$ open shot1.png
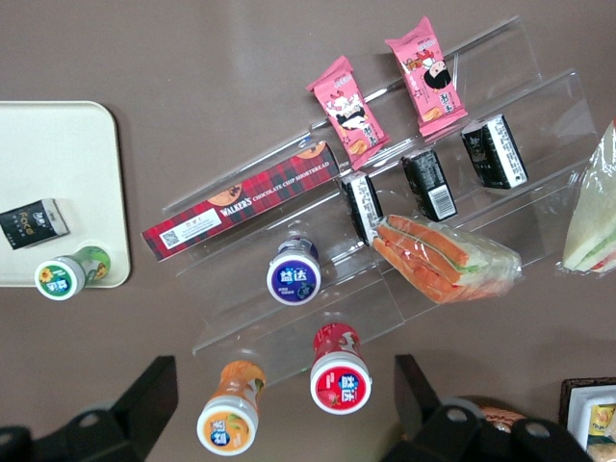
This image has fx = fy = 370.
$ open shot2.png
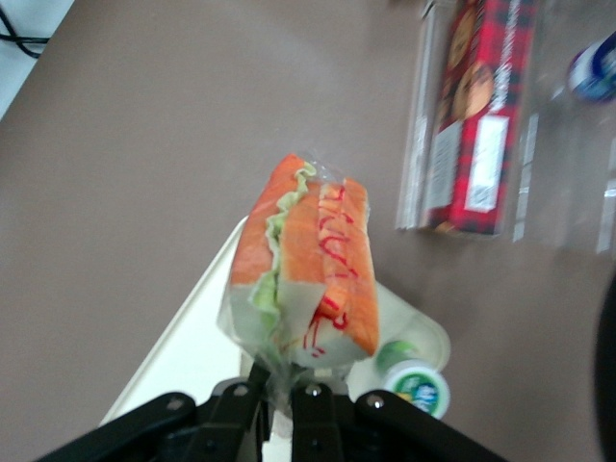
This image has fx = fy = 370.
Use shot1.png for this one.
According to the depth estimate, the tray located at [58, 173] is 52.2 centimeters from the camera.
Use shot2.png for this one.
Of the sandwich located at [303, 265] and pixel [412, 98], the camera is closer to the sandwich located at [303, 265].
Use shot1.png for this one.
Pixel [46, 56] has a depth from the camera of 49.2 centimeters.
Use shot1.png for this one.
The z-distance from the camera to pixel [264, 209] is 41.7 centimeters.
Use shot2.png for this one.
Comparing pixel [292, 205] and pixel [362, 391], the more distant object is pixel [362, 391].
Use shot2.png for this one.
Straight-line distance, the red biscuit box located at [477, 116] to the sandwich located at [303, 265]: 23.4 centimeters.
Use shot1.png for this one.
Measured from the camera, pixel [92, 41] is 48.8 centimeters away.
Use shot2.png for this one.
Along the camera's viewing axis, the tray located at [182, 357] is 41.2 centimeters out.
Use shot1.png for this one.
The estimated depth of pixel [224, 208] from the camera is 41.7 centimeters.
